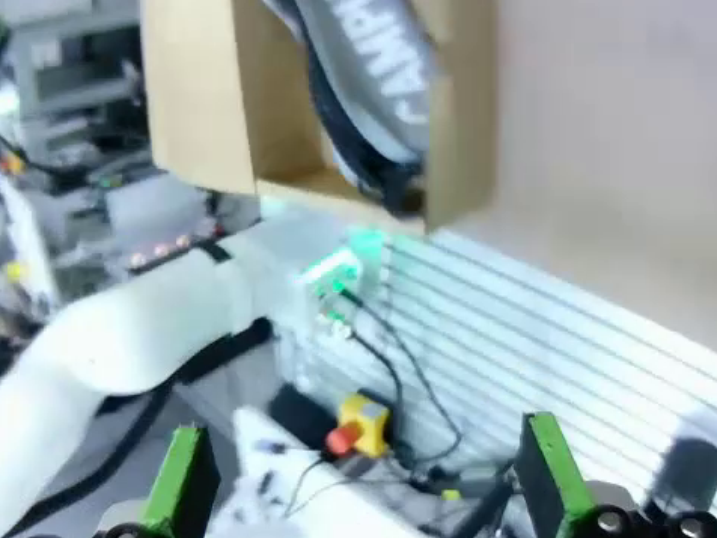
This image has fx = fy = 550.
1. Check the photo: how much farther is the surface at (265, 273) than the surface at (666, 79)?
Roughly 14.8 inches.
2. Which has the larger depth value, the surface at (552, 267) or the surface at (42, 293)?
The surface at (42, 293).
3. Could you estimate how far the surface at (380, 91) is from the camera?
Roughly 14.9 inches.
4. How far is the surface at (170, 184) from me, looking through this camera?
Roughly 86.6 inches.
5. The surface at (481, 225) — depth?
Roughly 16.9 inches.
